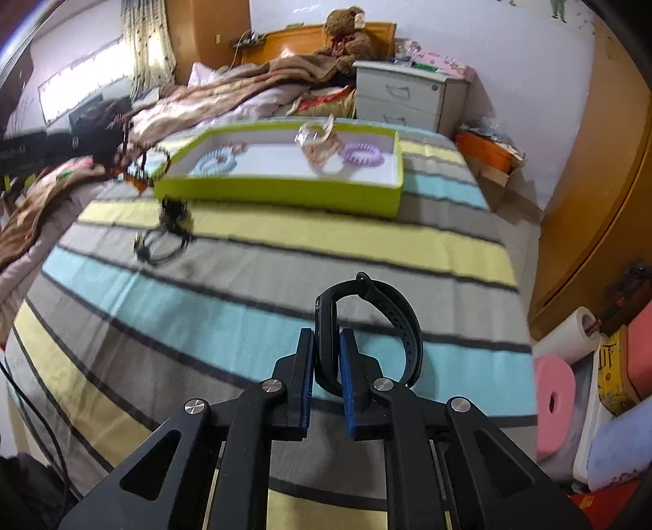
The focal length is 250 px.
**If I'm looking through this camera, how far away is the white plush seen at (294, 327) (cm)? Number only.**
White plush not visible.

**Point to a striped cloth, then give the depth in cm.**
(245, 294), 16.7 centimeters

